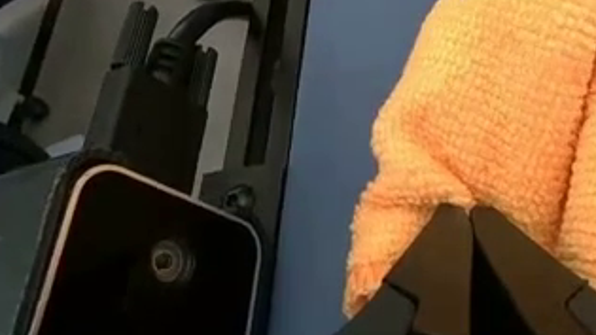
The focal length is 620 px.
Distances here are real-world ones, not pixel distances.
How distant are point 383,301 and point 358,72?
0.09m

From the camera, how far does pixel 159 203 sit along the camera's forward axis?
117mm

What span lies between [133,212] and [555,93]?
0.08m

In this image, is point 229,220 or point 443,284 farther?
point 229,220

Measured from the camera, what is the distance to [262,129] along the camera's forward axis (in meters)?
0.16

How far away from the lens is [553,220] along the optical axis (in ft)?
0.34

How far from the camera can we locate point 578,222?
0.10 metres

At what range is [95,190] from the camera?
107mm

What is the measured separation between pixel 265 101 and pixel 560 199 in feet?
0.28

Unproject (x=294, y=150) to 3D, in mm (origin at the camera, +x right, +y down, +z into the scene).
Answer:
(0, -4, 154)

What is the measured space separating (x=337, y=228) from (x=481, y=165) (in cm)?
4.4

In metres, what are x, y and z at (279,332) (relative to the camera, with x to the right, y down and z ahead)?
(-0.003, 0.035, 0.136)

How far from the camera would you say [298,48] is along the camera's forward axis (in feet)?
0.55

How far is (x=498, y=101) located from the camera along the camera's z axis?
10.2cm

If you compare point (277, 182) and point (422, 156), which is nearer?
point (422, 156)

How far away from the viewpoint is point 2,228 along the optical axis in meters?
0.11

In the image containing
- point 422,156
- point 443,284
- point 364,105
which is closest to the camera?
point 443,284

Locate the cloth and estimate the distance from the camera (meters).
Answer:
(490, 146), 0.102 meters
